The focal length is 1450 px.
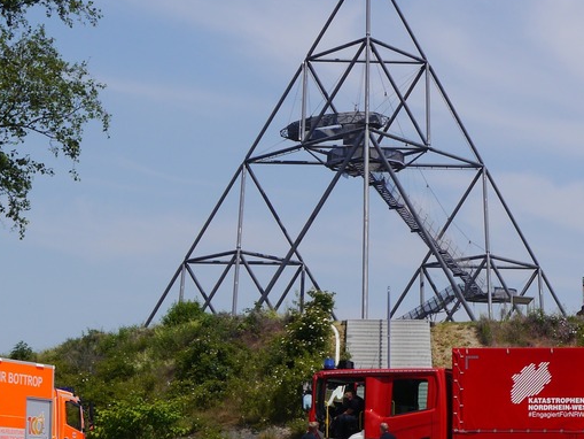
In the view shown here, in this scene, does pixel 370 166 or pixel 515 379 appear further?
pixel 370 166

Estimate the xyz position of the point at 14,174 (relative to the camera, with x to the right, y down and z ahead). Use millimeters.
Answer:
(-3965, -652, 21808)

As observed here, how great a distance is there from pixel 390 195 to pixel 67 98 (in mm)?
33116

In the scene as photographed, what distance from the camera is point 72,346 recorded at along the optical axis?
53.4 meters

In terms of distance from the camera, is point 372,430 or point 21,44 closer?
point 21,44

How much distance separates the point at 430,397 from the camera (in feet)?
90.1

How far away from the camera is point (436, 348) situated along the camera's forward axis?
49.5 metres

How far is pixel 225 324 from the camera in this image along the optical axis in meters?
50.9

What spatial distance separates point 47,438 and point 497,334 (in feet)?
75.0

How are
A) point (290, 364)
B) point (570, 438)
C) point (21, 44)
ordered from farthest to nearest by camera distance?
point (290, 364)
point (570, 438)
point (21, 44)

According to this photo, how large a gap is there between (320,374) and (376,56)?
26796 millimetres

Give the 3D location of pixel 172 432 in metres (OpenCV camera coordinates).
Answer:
(-2.86, 5.17, 36.06)

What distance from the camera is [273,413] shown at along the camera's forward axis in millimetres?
40984

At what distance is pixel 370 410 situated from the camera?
89.5ft

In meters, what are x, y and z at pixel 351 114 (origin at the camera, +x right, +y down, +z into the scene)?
(2.17, -3.83, 53.31)

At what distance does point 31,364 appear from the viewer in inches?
1204

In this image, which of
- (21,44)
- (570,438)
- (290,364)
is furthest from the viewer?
(290,364)

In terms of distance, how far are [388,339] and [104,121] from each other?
25548mm

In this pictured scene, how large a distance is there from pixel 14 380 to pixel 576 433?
1117cm

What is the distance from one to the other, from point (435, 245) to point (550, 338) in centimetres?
616

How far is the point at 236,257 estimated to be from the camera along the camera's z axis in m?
54.9

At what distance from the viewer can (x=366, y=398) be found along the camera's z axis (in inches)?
1078
